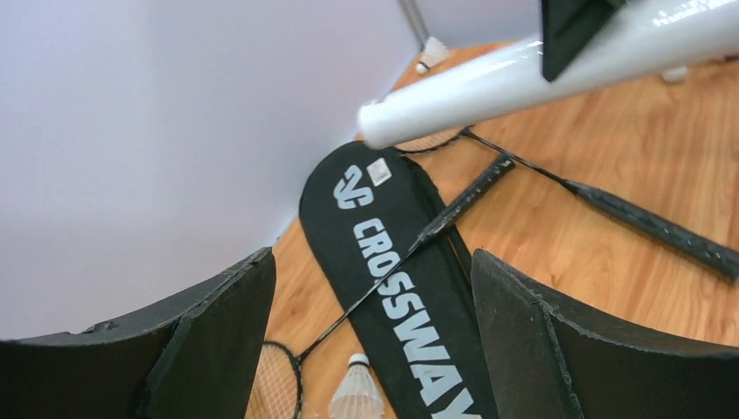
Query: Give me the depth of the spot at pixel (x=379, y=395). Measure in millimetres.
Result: Approx. 419 millimetres.
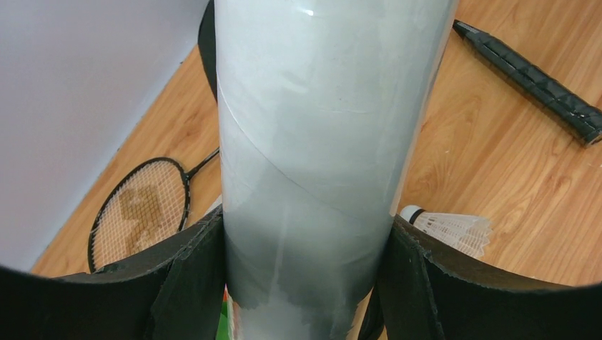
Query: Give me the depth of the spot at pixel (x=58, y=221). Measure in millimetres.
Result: Approx. 628 millimetres.
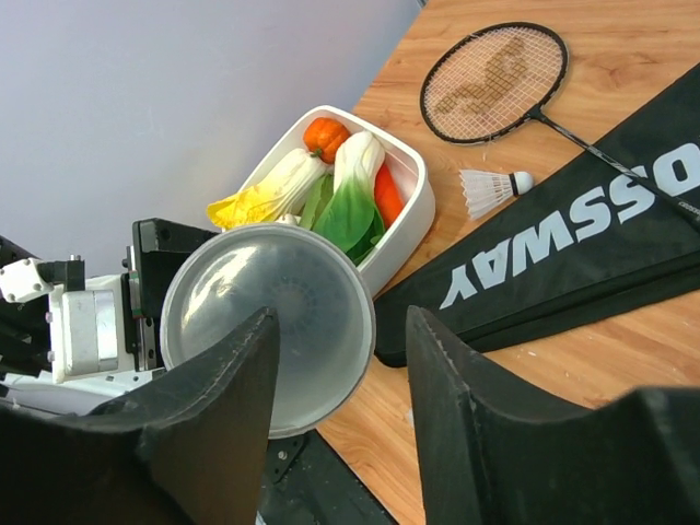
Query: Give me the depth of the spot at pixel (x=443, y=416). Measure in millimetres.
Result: Approx. 90 millimetres.
